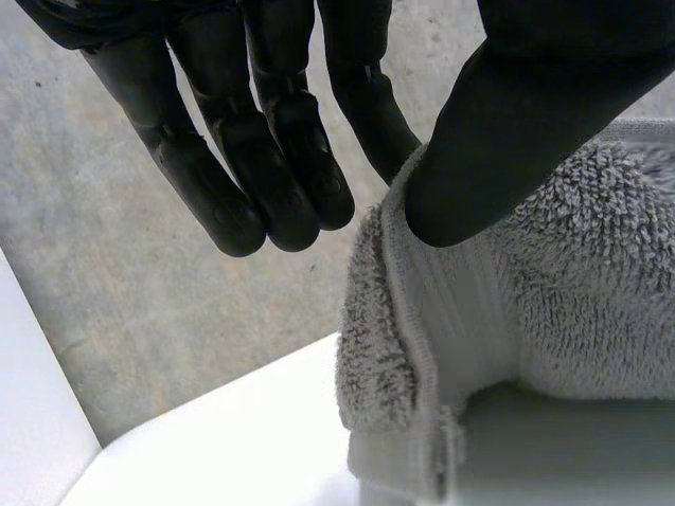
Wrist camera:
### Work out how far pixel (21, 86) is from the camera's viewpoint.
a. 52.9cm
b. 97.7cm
a

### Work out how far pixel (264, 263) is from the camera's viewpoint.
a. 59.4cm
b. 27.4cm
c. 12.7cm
a

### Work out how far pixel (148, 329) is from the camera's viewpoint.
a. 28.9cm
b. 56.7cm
b

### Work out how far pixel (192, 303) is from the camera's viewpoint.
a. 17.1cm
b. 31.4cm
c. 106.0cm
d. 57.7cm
d

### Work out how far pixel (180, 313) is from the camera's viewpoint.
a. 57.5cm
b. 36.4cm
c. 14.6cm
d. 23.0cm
a

